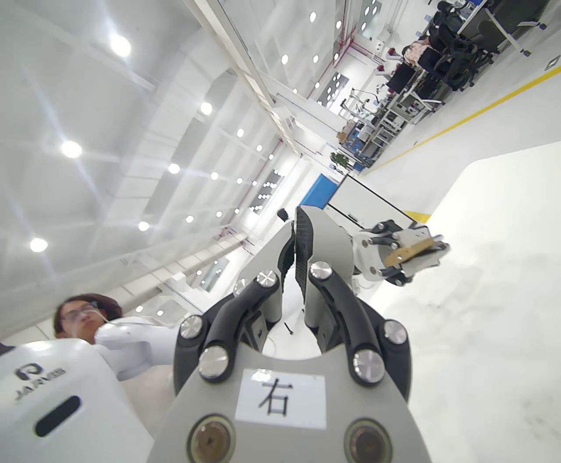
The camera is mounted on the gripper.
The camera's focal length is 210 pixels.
Prompt: Give an estimate of the distance between pixel (384, 334) and the lock at (409, 250). Round it.
Response: They're about 0.2 metres apart.

Prompt: Give an estimate of the distance between pixel (101, 117) and pixel (224, 268). Round it.
Response: They're about 4.3 metres apart.

Prompt: Give an estimate of the distance between pixel (365, 144) and pixel (338, 211). Round it.
Response: They're about 3.9 metres apart.

Prompt: Give an estimate of the distance between pixel (196, 159) and pixel (76, 210). Round it.
Response: They're about 2.1 metres apart.

Prompt: Pixel (196, 159) vs the lock at (409, 250): is the first one nearer the camera?
Response: No.

